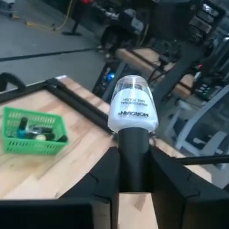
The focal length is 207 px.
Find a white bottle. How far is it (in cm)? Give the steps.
Location: (132, 111)
Endpoints: (110, 103), (154, 103)
Size in pixels = 154 − 110 = 44 px
Actual size ≈ 2.5 cm
Depth = focal length × actual size / size in pixels = 207 × 2.5 / 44 = 11.8 cm
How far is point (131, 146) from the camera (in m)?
0.100
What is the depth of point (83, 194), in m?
0.060
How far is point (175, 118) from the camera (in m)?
1.897
